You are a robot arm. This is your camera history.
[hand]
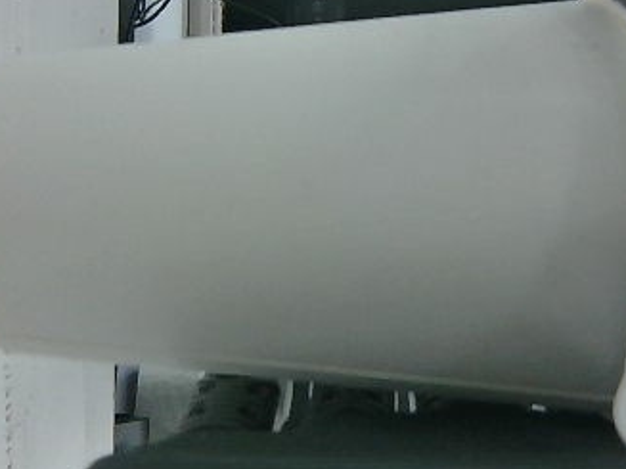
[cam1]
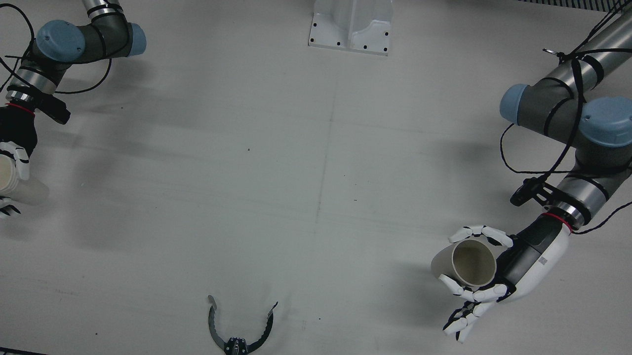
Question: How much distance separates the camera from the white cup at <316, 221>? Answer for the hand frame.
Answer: approximately 4.5 in

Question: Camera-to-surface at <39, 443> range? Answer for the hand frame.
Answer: approximately 15.7 in

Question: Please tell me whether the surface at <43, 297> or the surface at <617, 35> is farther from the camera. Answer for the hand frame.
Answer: the surface at <43, 297>

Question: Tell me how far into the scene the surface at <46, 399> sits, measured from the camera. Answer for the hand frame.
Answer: approximately 15.8 in

